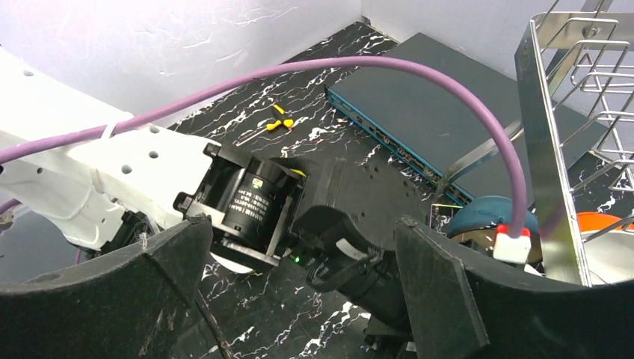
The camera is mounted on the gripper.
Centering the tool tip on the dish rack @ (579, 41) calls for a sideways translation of 8in right.
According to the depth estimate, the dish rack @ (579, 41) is 9in from the camera.
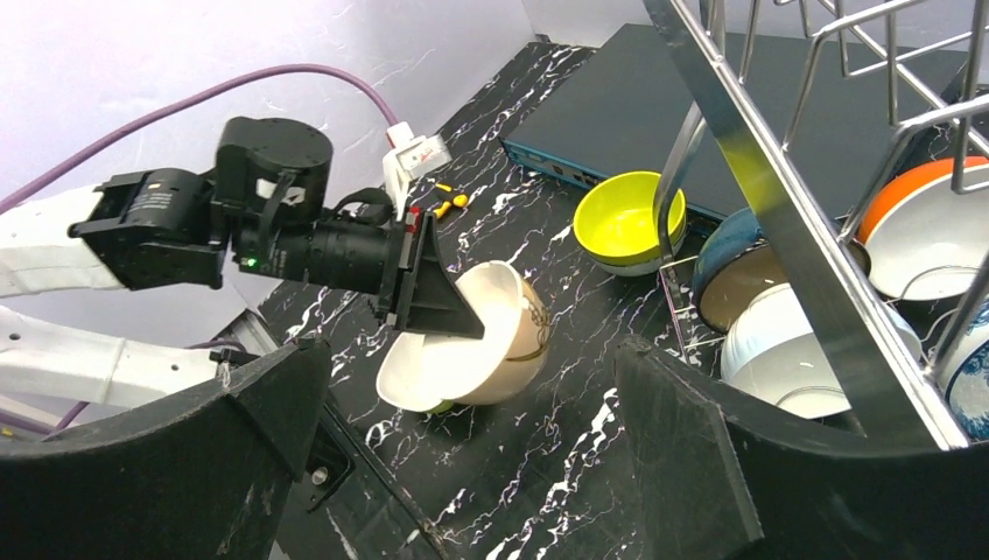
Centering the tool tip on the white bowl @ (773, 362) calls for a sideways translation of 8in right.
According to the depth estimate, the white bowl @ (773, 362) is 14in from the camera.
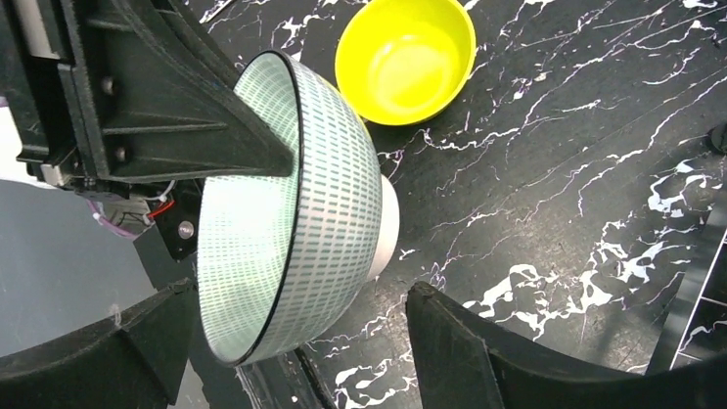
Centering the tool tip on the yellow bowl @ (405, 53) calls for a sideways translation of 3in right.
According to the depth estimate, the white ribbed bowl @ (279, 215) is 7in from the camera.
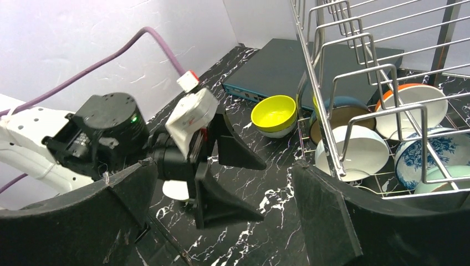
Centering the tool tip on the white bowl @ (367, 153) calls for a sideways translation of 9in right.
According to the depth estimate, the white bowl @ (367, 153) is 16in from the camera.
